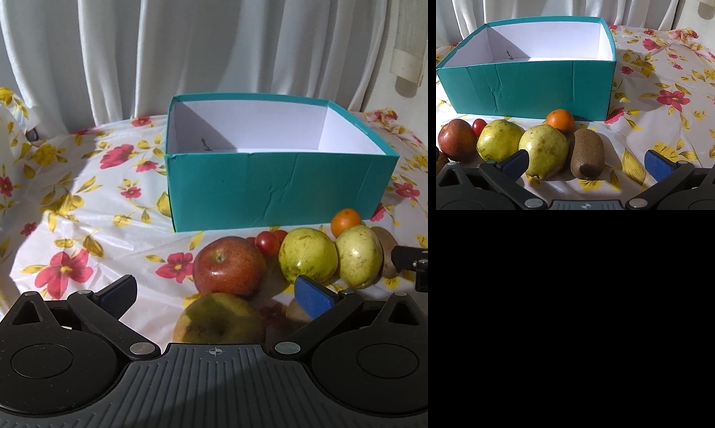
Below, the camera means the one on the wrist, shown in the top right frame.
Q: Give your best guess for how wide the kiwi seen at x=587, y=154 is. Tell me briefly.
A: Measured across, the kiwi seen at x=587, y=154 comes to 0.039 m.
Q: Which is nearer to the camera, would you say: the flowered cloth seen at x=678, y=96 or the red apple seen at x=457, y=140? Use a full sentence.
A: From the camera's viewpoint, the closer of the flowered cloth seen at x=678, y=96 and the red apple seen at x=457, y=140 is the red apple.
